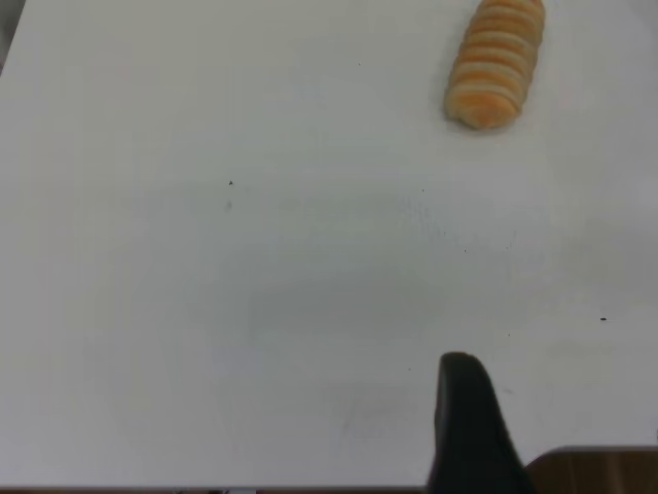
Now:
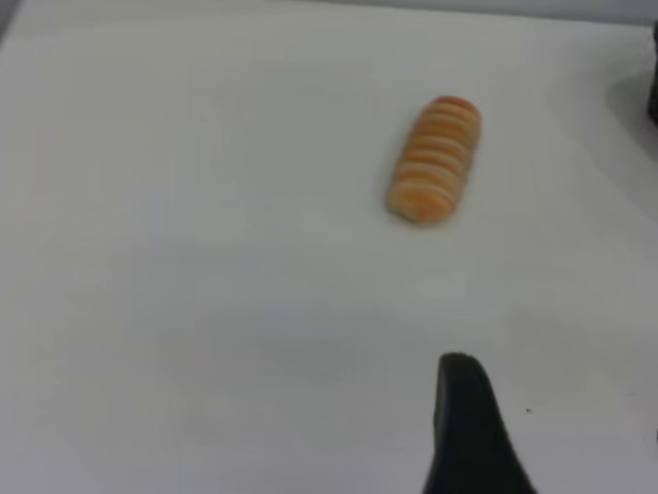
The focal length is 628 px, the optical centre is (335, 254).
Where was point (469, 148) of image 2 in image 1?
[533, 44]
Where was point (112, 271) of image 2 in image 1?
[167, 195]
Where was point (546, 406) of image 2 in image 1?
[622, 313]
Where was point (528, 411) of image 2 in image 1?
[604, 320]
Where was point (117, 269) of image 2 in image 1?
[172, 193]
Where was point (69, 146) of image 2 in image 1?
[114, 71]
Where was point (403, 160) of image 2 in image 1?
[461, 59]
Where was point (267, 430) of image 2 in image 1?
[332, 347]
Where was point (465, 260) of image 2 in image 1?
[531, 166]
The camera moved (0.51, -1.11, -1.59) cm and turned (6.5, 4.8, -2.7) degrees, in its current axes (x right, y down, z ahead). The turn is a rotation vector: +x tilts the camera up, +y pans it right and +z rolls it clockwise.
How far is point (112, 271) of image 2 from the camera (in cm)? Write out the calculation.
Same point in image 1: (167, 195)
Lens distortion: small
Without the rotation = (167, 195) rotated by (-6.5, -4.8, 2.7) degrees = (112, 257)
Disparity in y = 257 - 271 = -14 px
Pixels from centre = 257 - 254 = 3 px
Depth = (focal length * move down - pixels from centre * move ahead) / disparity = (628 * (-1.11) - 3 * (-1.59)) / (-14) = (-697.08 - (-4.77)) / (-14) = -692.31 / (-14) = 49.5 cm
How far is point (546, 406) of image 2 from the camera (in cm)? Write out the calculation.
Same point in image 1: (622, 313)
Lens distortion: small
Without the rotation = (622, 313) rotated by (-6.5, -4.8, 2.7) degrees = (560, 395)
Disparity in x = 560 - 546 = 14 px
Pixels from centre = 560 - 335 = 225 px
Depth = (focal length * move right - pixels from centre * move ahead) / disparity = (628 * 0.51 - 225 * (-1.59)) / 14 = (320.28 - (-357.75)) / 14 = 678.03 / 14 = 48.4 cm
